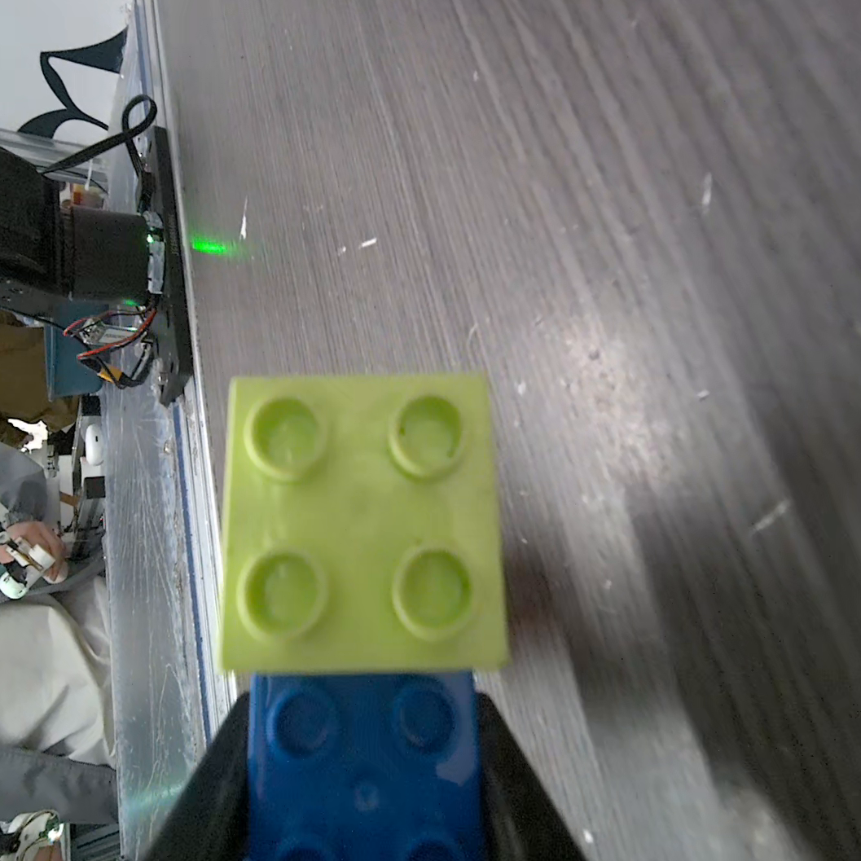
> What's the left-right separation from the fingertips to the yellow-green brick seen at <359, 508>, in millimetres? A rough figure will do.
Left by 3 mm
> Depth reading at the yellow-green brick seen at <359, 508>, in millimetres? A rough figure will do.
72 mm
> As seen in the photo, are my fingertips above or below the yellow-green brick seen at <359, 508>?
Below
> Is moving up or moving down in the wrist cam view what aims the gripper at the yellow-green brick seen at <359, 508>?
Up
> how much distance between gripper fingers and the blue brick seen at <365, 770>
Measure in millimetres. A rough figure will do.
26 mm
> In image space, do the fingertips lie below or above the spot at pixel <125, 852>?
Above
